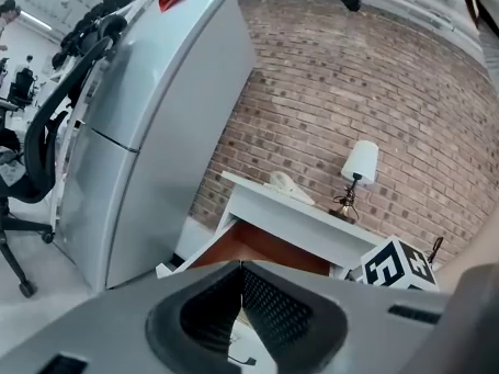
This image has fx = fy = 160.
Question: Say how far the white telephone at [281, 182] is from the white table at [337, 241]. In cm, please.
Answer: 39.3

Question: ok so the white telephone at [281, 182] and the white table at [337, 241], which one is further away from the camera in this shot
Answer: white telephone

